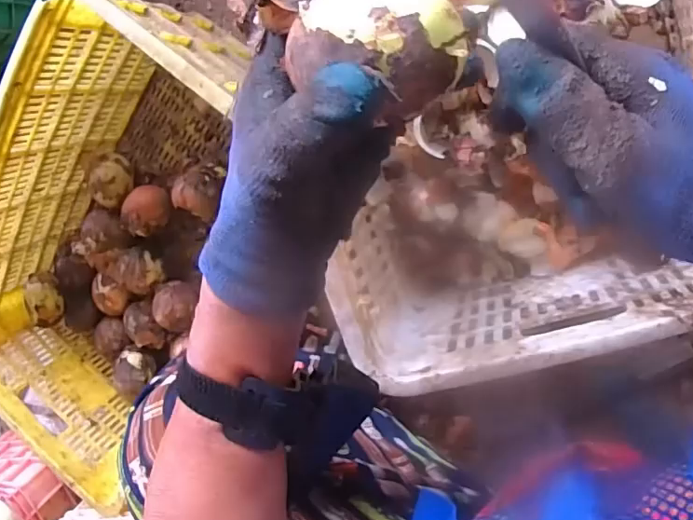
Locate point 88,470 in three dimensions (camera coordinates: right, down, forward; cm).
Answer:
(-34.2, 26.0, 64.7)

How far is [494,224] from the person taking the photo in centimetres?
55.4

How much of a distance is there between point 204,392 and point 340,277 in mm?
190

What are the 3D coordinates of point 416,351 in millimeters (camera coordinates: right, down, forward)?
(60, 80, 494)

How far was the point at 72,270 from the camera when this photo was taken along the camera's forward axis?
0.785 meters

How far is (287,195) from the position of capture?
22.2 centimetres

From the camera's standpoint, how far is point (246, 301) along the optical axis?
26.5cm

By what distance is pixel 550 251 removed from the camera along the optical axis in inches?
22.07

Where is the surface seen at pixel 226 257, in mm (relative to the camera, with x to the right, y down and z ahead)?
(-55, -1, 261)

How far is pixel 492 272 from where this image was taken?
616 mm

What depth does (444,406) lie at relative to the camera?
2.535 feet

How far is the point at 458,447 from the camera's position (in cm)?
76.2

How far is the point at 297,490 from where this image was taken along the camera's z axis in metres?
0.354
